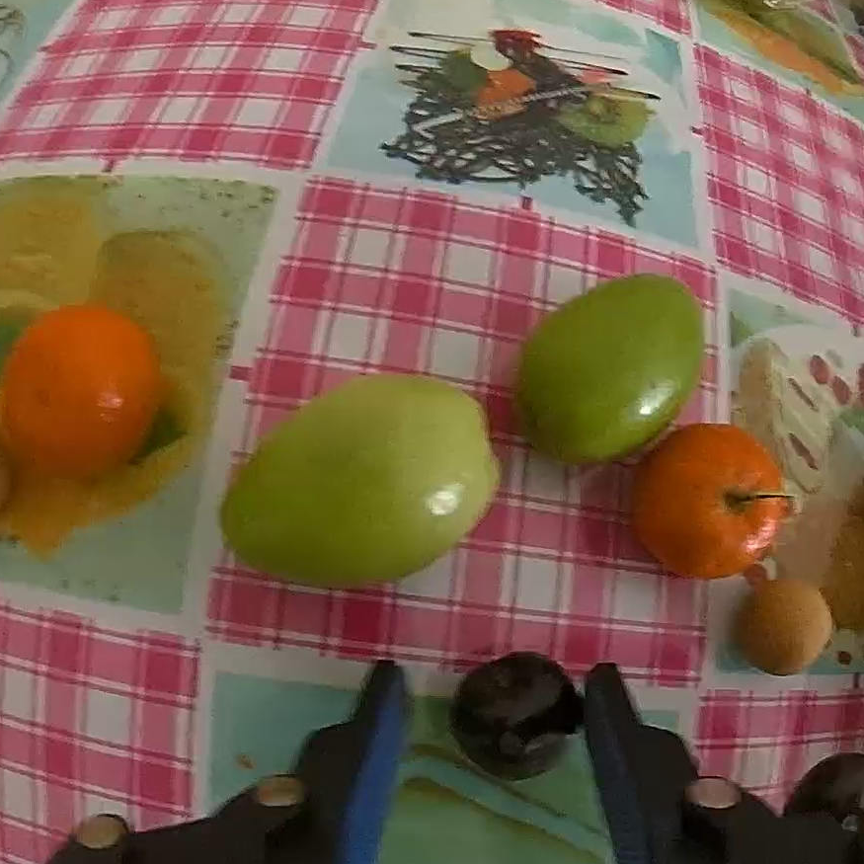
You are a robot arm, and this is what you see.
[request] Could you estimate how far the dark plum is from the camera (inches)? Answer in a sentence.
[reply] The z-distance from the camera to the dark plum is 4.5 in.
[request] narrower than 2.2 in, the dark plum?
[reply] Yes
